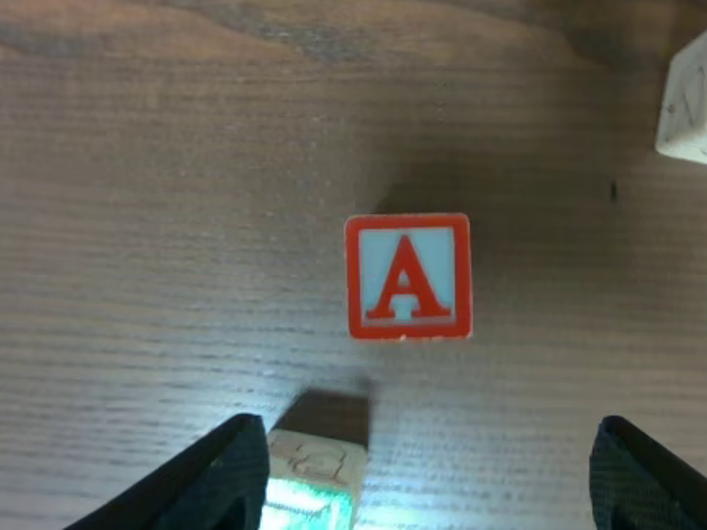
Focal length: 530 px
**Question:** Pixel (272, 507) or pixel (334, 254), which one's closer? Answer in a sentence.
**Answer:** For pixel (334, 254) versus pixel (272, 507), closer to the camera is pixel (272, 507).

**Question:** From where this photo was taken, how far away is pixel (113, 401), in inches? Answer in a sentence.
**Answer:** The distance between the lens and pixel (113, 401) is 6.7 inches.

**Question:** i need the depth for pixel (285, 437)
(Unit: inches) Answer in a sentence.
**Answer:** In this image, the depth of pixel (285, 437) is roughly 6.1 inches.

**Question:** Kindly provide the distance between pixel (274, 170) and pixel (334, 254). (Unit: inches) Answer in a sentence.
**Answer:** The distance of pixel (274, 170) from pixel (334, 254) is about 1.2 inches.

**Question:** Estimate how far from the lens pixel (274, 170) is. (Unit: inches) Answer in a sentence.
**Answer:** In camera coordinates, pixel (274, 170) has a depth of 6.3 inches.

